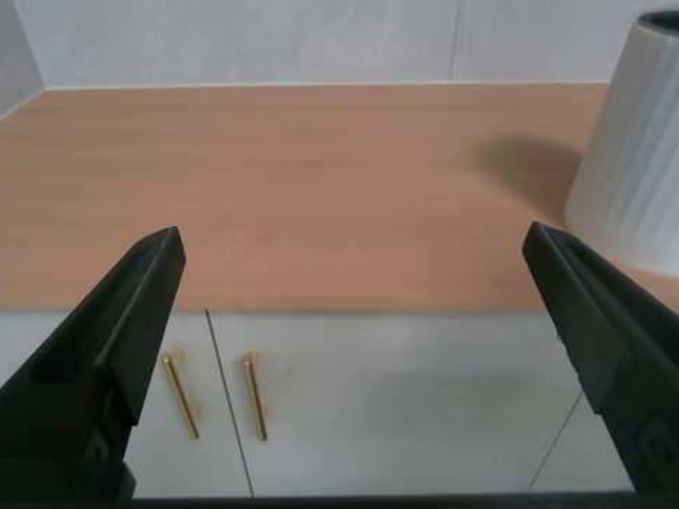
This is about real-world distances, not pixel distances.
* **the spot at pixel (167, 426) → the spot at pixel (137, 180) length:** 12 inches
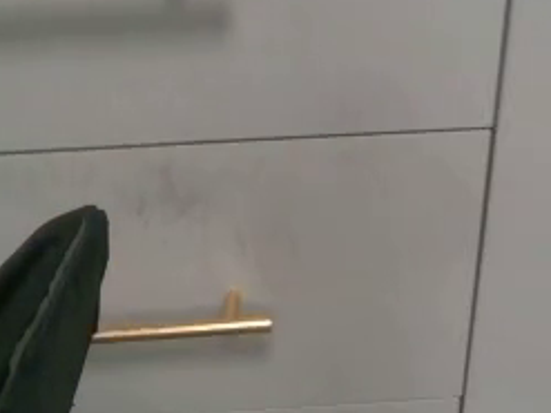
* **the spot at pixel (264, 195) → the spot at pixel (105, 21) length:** 5 inches
